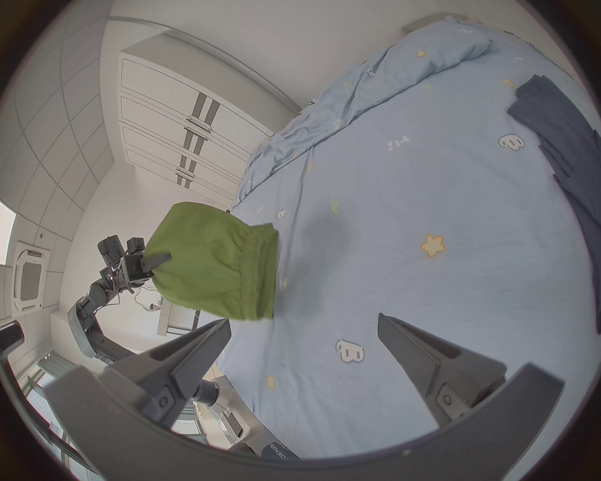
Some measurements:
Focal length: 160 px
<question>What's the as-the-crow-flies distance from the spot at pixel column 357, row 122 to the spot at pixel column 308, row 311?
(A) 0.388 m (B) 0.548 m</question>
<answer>(B)</answer>
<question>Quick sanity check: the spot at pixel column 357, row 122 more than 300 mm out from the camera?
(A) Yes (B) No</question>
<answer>(A)</answer>
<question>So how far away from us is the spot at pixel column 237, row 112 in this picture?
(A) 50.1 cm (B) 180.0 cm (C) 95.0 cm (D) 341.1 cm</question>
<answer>(C)</answer>
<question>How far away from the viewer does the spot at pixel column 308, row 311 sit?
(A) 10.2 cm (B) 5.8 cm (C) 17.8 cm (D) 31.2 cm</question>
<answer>(D)</answer>
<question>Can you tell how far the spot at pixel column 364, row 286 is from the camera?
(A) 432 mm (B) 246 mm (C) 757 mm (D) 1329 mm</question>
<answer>(B)</answer>
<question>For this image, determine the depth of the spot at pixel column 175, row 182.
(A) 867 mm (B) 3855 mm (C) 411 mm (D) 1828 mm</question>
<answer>(D)</answer>
